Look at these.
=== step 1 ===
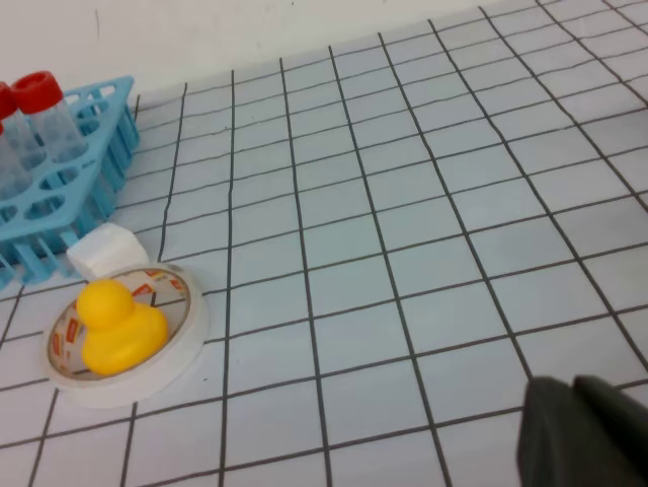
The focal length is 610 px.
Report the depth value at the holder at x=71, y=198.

approximately 413 mm

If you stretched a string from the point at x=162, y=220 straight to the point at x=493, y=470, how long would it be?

approximately 299 mm

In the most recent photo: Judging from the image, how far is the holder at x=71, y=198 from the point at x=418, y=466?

approximately 281 mm

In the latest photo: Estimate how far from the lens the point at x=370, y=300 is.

approximately 364 mm

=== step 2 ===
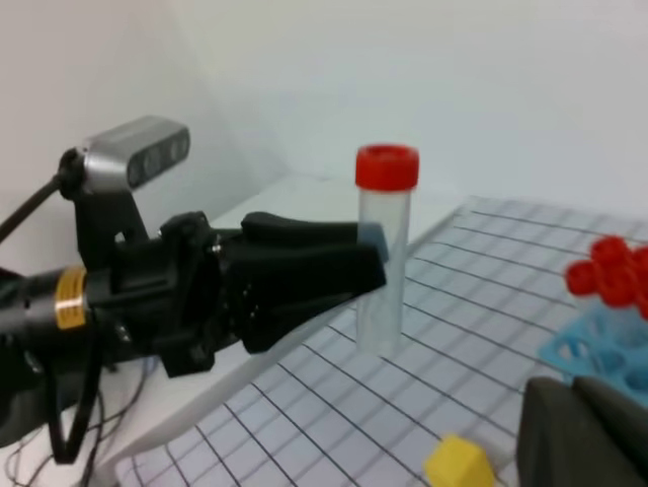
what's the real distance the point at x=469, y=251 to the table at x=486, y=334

approximately 195 mm

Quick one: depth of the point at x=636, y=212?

approximately 724 mm

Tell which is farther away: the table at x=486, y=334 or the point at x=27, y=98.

the point at x=27, y=98

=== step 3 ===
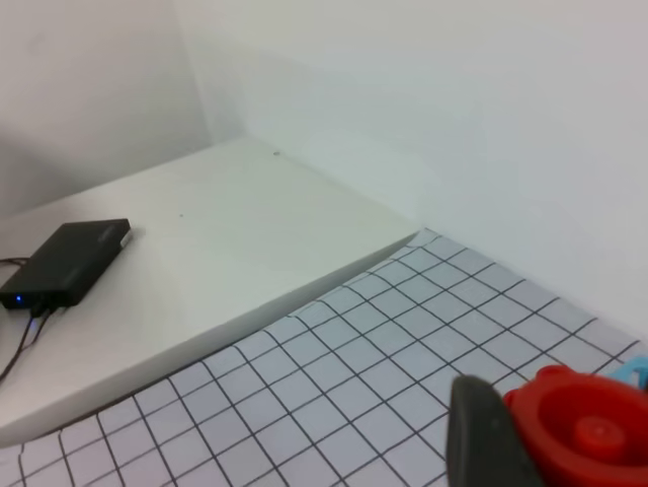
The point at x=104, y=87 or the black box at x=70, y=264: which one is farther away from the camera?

the point at x=104, y=87

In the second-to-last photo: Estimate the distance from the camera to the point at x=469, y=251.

approximately 835 mm

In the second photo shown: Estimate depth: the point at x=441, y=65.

approximately 863 mm

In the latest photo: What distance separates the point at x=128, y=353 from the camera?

approximately 776 mm

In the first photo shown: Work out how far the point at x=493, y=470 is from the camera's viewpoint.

approximately 275 mm

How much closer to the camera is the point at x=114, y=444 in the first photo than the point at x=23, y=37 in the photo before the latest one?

1059 mm

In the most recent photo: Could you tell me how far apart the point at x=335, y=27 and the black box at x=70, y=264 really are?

approximately 535 mm

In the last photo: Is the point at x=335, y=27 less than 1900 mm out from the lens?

yes

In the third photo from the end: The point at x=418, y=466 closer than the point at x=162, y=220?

yes

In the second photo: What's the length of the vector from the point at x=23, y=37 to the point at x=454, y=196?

approximately 1029 mm

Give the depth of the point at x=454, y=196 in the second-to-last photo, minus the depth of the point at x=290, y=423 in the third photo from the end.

700 mm

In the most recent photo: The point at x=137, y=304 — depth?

approximately 873 mm

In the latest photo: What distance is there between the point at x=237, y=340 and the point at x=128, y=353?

approximately 135 mm

